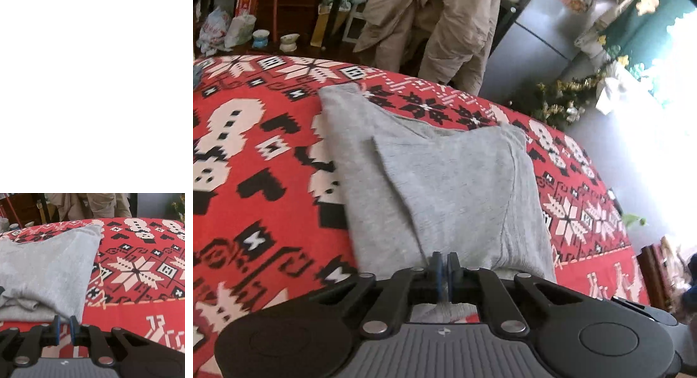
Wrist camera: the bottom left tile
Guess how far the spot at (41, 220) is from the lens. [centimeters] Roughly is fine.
Depth: 152 cm.
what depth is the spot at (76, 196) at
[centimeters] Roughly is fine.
Approximately 85 cm.
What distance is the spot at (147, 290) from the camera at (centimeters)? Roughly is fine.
The spot at (147, 290) sits about 21 cm away.
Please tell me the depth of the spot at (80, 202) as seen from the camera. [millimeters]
Around 902 mm.
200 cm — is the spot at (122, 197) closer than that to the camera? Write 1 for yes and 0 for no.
1
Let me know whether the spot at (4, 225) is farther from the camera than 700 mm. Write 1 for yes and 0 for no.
1
